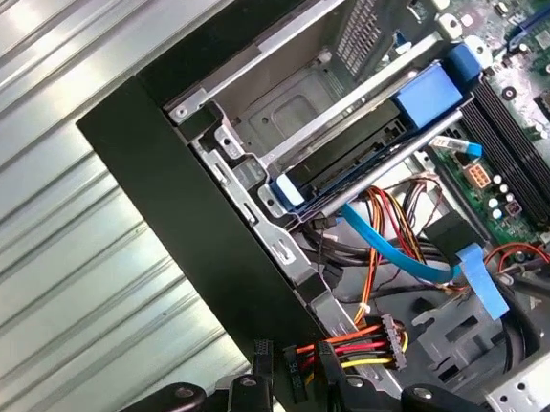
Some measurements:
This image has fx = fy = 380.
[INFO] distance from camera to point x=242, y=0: 167 millimetres
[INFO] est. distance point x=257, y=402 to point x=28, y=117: 359 millimetres
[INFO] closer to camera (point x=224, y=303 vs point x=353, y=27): point x=224, y=303
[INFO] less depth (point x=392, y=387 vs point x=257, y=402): point x=257, y=402
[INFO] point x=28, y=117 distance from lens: 344 millimetres
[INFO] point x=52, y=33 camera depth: 340 millimetres
